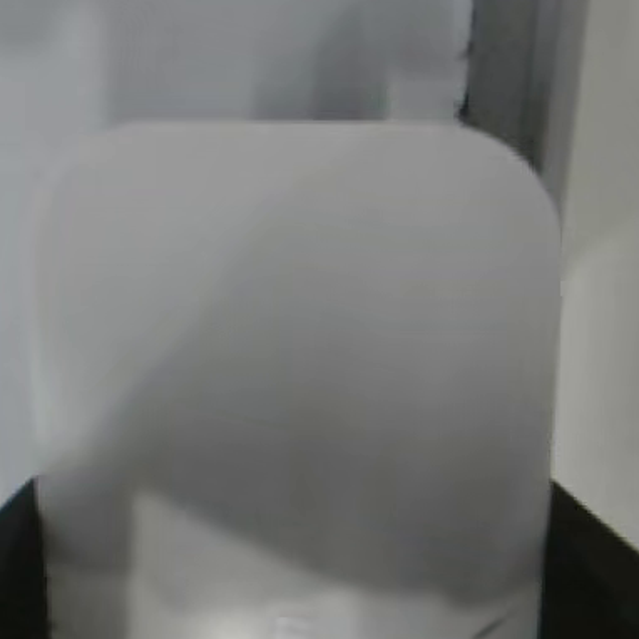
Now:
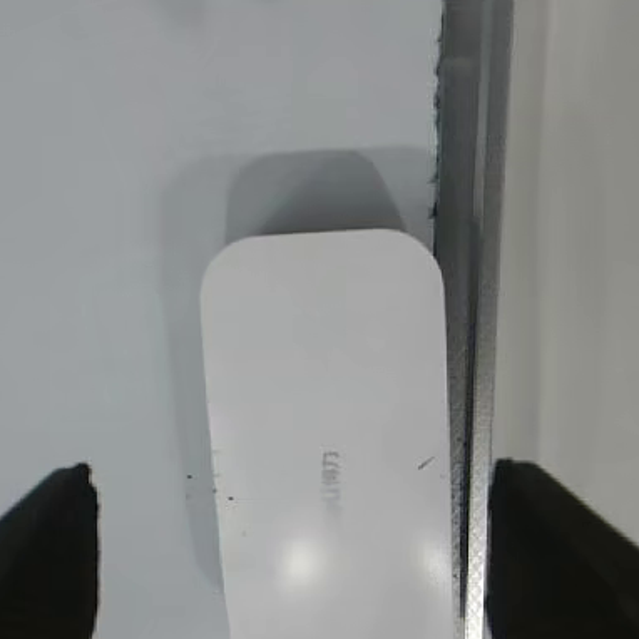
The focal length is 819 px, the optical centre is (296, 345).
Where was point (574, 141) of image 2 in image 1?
out of view
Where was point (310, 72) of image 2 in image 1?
out of view
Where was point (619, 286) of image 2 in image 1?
out of view
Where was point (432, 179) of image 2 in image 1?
[472, 67]
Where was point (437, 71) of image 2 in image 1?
out of view
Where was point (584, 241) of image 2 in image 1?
out of view
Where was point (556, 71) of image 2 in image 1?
out of view
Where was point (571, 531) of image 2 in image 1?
on the gripper
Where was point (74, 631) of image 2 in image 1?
on the gripper
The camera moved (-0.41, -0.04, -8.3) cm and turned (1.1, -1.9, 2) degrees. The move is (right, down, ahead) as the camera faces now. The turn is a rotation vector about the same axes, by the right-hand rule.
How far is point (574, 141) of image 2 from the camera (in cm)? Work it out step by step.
In image 1: out of view, so can't triangulate
Depth by eye ~ 22.0 cm
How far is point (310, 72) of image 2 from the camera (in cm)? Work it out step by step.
In image 1: out of view, so can't triangulate
Depth by eye ~ 21.5 cm
